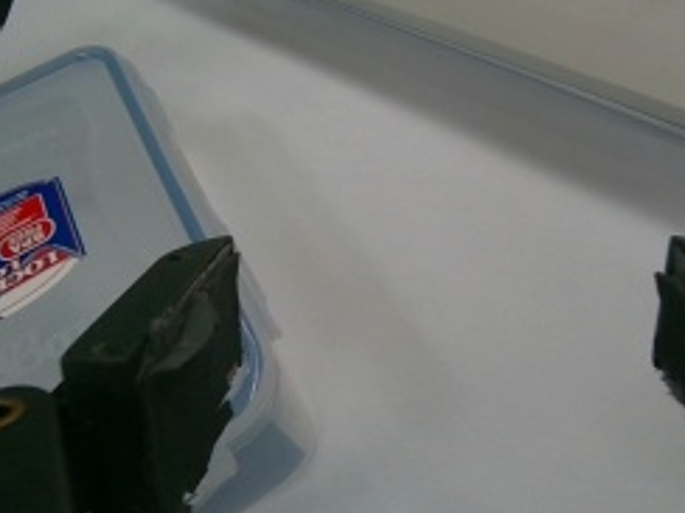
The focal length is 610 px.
From where the picture was taken, the point at 363,158 is about 28.5 centimetres away.
Depth comparison of the point at 209,18 and the point at 588,88: the farther is the point at 209,18.
Comparing the point at 400,458 with the point at 422,18, the object at greater depth is the point at 422,18.
Seen from the camera, the point at 116,248 lies at a depth of 19.2 centimetres.
As far as I can tell, the point at 658,222 is 22.9 centimetres from the camera.
The point at 363,158 lies at a distance from the point at 422,18 of about 8.7 centimetres.
